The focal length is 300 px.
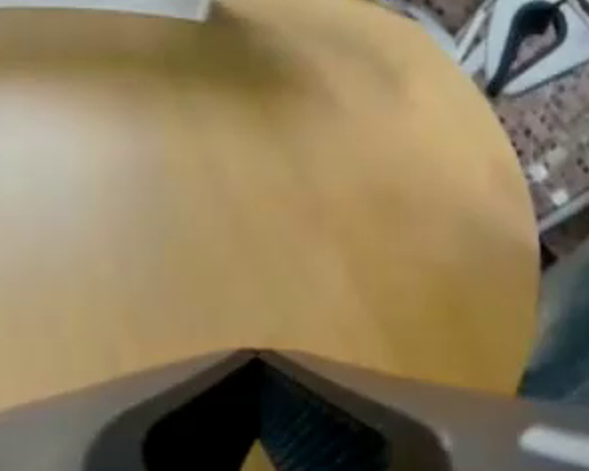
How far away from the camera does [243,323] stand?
12.5 centimetres

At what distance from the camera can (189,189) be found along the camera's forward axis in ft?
0.453

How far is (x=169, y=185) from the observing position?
0.440 ft

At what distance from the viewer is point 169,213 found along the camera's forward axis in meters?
0.128

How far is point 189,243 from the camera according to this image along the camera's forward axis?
0.127m

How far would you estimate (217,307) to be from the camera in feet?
0.398

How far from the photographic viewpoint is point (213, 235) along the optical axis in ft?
0.439

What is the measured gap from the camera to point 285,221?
155mm
